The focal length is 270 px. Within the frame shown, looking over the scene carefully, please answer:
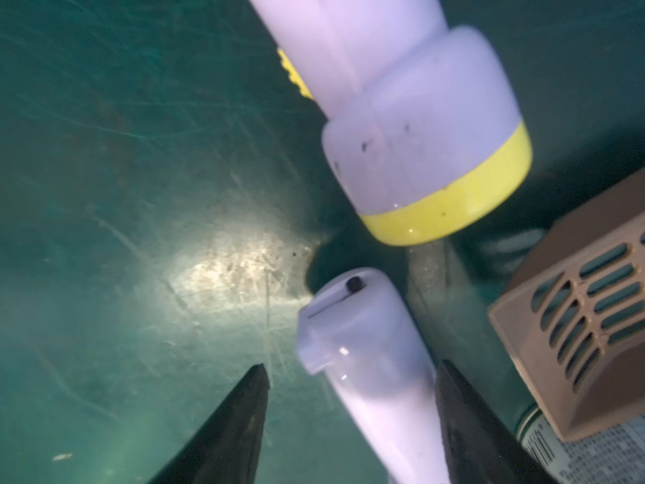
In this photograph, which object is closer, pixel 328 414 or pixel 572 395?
pixel 572 395

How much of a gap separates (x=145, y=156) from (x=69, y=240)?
0.159ft

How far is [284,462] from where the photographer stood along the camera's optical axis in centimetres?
16.3

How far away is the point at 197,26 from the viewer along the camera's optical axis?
85 millimetres

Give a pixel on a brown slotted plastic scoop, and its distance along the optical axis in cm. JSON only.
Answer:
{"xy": [626, 301], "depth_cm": 10.7}

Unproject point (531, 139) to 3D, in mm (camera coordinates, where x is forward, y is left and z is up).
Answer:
(92, -76, 34)

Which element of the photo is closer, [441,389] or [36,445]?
[441,389]

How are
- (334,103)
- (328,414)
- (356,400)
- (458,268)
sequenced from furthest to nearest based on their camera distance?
(328,414)
(458,268)
(356,400)
(334,103)

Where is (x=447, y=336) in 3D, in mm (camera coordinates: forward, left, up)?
(125, -60, -41)

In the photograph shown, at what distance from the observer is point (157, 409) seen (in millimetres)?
150

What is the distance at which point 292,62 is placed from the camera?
0.211ft

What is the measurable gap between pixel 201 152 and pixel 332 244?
5.8cm

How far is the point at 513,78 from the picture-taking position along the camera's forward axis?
85 mm

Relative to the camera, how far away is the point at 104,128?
0.323ft

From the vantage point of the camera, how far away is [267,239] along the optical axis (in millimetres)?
111

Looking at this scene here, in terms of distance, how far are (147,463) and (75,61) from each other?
189mm

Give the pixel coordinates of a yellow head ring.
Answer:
(458,199)

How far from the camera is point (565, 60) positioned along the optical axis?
82 mm

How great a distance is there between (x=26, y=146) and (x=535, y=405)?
244 millimetres
